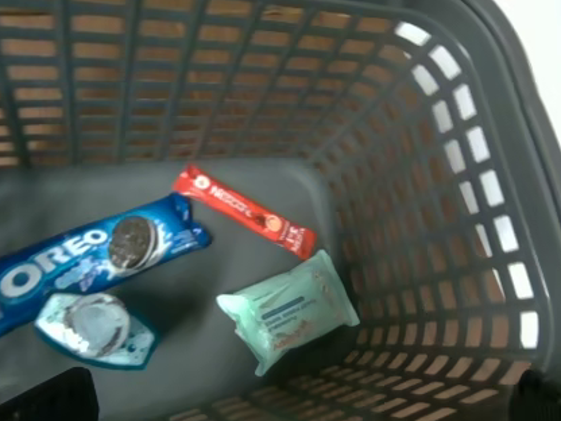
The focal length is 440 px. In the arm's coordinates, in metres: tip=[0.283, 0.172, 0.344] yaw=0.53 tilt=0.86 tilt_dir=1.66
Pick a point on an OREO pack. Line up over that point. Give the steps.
OREO pack: pixel (69, 271)
Going straight down, the gripper lands at: (130, 379)
Offset right in the picture ≈ -0.059 m
Offset up in the picture ≈ 0.083 m
Picture right, in the arm's axes = (cos(yaw), sin(yaw)) = (cos(0.53), sin(0.53)) = (0.863, 0.506)
Picture up, in the arm's axes = (-sin(yaw), cos(yaw)) = (-0.506, 0.863)
Move = offset right · picture right + offset up · picture up = -0.059 · (0.863, 0.506) + 0.083 · (-0.506, 0.863) = (-0.093, 0.042) m
Goal = tip + move = (0.283, 0.172) + (-0.093, 0.042) = (0.190, 0.214) m
Distance to move = √((-0.093)² + 0.042²) = 0.102 m
Lined up already (within 0.02 m)? 0.102 ≥ 0.02, so no
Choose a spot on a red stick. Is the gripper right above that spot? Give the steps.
Red stick: pixel (244, 211)
Going straight down, the gripper lands at: (130, 379)
Offset right in the picture ≈ 0.091 m
Offset up in the picture ≈ 0.165 m
Picture right, in the arm's axes = (cos(yaw), sin(yaw)) = (cos(0.53), sin(0.53)) = (0.863, 0.506)
Picture up, in the arm's axes = (-sin(yaw), cos(yaw)) = (-0.506, 0.863)
Move = offset right · picture right + offset up · picture up = 0.091 · (0.863, 0.506) + 0.165 · (-0.506, 0.863) = (-0.005, 0.188) m
Goal = tip + move = (0.283, 0.172) + (-0.005, 0.188) = (0.278, 0.360) m
Distance to move = √((-0.005)² + 0.188²) = 0.188 m
Lined up (within 0.02 m)? 0.188 ≥ 0.02, so no
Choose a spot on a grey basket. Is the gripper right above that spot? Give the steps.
Grey basket: pixel (514, 199)
Going straight down, the gripper lands at: (130, 379)
Offset right in the picture ≈ 0.216 m
Offset up in the picture ≈ 0.124 m
Picture right, in the arm's axes = (cos(yaw), sin(yaw)) = (cos(0.53), sin(0.53)) = (0.863, 0.506)
Picture up, in the arm's axes = (-sin(yaw), cos(yaw)) = (-0.506, 0.863)
Move = offset right · picture right + offset up · picture up = 0.216 · (0.863, 0.506) + 0.124 · (-0.506, 0.863) = (0.124, 0.216) m
Goal = tip + move = (0.283, 0.172) + (0.124, 0.216) = (0.407, 0.388) m
Distance to move = √(0.124² + 0.216²) = 0.249 m
Lined up (within 0.02 m)? 0.249 ≥ 0.02, so no
